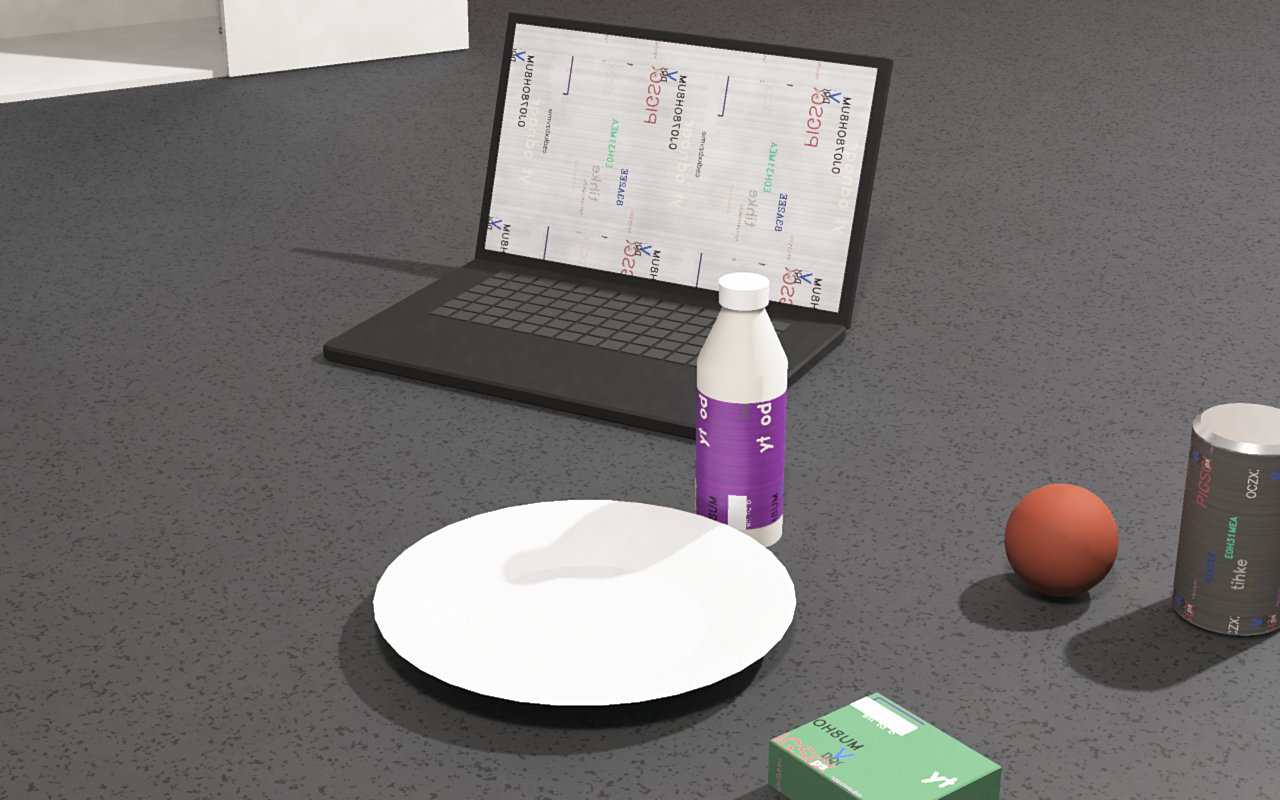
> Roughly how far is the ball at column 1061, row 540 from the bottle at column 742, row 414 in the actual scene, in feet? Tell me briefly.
I'd say 0.7 ft.
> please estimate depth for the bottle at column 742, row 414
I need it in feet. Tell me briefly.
4.1 ft.
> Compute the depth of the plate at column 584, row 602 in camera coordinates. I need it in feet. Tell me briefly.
That's 4.0 ft.
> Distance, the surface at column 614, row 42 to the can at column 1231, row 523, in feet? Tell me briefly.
2.4 ft
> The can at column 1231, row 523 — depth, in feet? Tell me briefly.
Looks like 3.8 ft.
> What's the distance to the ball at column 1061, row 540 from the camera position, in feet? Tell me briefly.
3.9 ft from the camera.
